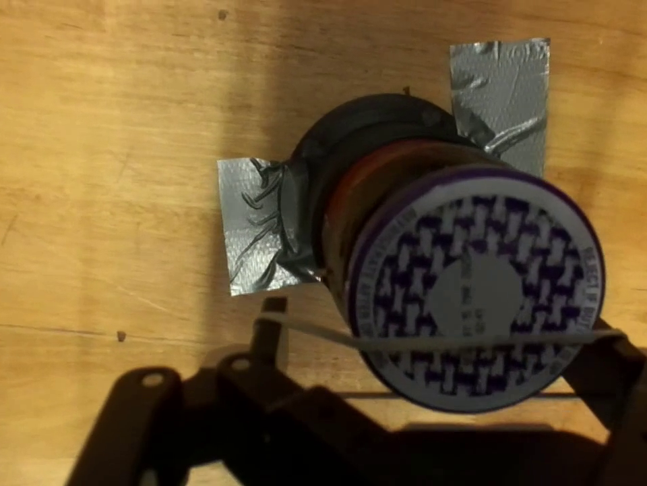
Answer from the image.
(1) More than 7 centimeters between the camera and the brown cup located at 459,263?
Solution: Yes.
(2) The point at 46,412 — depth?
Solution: About 27.1 centimeters.
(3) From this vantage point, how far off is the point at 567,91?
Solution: About 24.2 centimeters.
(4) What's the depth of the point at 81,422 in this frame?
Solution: About 27.3 centimeters.
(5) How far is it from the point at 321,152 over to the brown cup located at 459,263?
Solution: About 13.0 centimeters.
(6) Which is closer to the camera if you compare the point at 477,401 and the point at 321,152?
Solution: The point at 477,401.
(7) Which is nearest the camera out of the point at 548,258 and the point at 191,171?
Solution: The point at 548,258.
